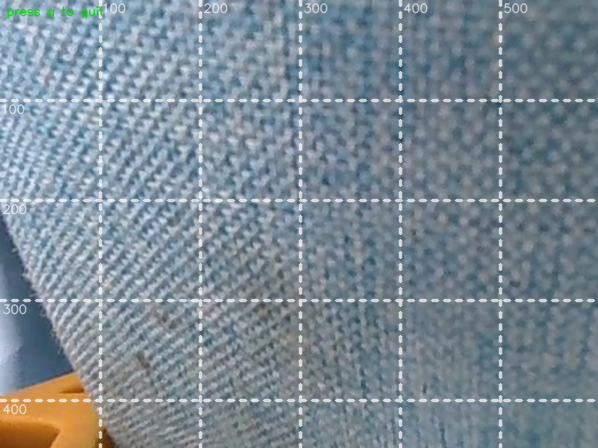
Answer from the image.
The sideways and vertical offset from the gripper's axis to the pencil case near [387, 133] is 0 centimeters to the left and 5 centimeters up.
